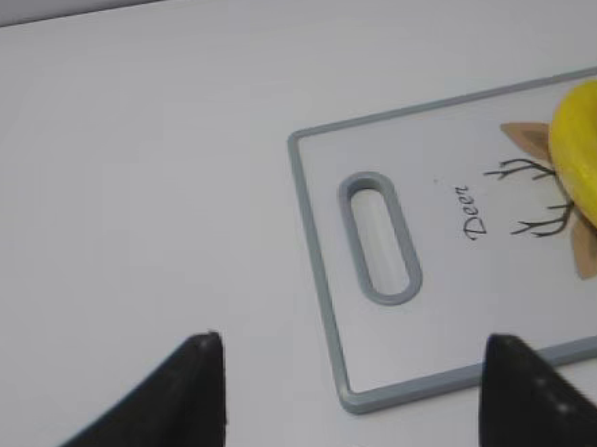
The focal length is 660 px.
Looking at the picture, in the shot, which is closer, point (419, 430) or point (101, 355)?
point (419, 430)

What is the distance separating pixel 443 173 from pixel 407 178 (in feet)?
0.085

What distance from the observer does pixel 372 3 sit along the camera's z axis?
0.606 meters

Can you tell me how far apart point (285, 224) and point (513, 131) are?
0.181m

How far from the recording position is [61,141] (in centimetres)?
54.4

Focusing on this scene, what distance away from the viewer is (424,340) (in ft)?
1.270

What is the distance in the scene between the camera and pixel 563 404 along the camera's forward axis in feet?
0.293

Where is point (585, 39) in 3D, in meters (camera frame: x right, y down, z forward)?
(0.236, -0.151, 0.534)

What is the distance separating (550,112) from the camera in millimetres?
483

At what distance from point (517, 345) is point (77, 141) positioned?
48.8 centimetres

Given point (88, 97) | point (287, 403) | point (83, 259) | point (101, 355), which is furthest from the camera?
point (88, 97)

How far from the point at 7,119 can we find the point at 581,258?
0.462m

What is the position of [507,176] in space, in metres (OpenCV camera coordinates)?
(0.144, -0.033, 0.452)

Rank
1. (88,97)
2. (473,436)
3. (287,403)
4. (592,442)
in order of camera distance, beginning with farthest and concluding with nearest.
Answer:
(88,97)
(287,403)
(473,436)
(592,442)

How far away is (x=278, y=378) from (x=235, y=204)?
139 millimetres

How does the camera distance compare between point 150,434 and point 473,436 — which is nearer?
point 150,434

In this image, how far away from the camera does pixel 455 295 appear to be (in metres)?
0.402

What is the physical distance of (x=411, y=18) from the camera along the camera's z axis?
584mm

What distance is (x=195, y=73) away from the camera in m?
0.575

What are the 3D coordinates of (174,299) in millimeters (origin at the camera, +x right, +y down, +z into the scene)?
(-79, 49, 435)

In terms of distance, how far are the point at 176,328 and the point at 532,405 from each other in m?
0.350

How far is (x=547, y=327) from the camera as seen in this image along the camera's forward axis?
381 millimetres

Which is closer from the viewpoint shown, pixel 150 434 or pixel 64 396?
pixel 150 434
